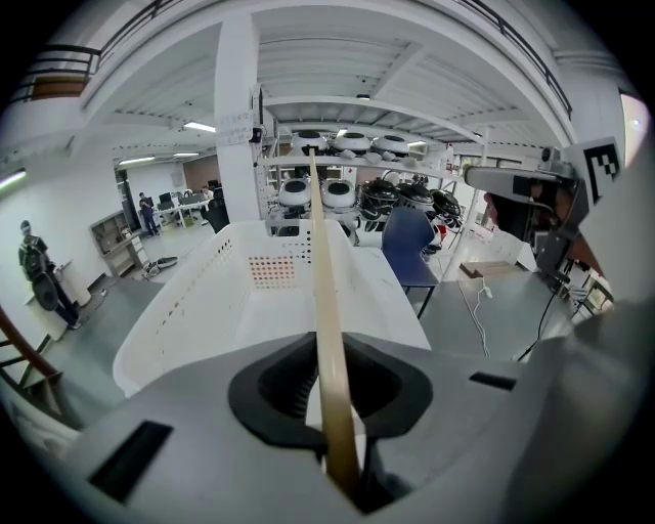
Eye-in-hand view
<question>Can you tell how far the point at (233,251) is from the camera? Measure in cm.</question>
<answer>It's 32.7 cm away.</answer>
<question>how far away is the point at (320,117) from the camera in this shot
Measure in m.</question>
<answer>I'd estimate 1.099 m.</answer>
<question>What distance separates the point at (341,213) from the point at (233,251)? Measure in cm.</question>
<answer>My estimate is 98.6 cm.</answer>
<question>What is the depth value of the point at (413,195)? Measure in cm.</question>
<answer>Close to 117.5 cm.</answer>
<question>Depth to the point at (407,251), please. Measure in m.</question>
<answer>Maybe 1.217 m.</answer>
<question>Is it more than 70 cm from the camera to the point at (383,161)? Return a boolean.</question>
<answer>true</answer>
